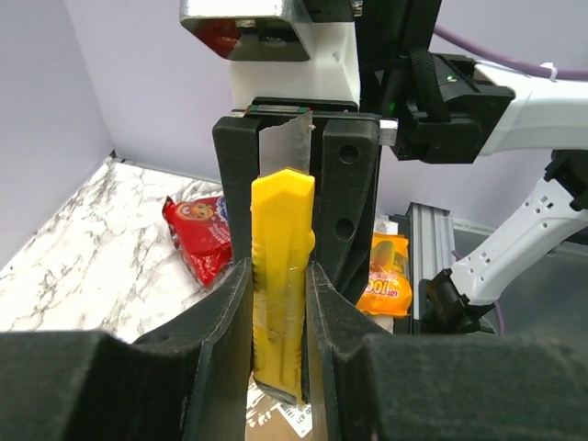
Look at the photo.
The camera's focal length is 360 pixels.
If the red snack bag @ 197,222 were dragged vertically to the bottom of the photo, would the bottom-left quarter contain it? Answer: Yes.
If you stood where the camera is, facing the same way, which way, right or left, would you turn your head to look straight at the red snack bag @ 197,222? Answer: Left.
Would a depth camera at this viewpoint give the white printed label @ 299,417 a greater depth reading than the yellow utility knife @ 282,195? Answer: Yes.
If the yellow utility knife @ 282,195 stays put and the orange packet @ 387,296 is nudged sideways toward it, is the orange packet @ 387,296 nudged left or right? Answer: Left.
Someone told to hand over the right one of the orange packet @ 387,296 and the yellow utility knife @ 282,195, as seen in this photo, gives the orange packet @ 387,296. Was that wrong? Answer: No.
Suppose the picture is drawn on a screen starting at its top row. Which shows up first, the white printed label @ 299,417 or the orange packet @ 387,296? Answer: The orange packet.
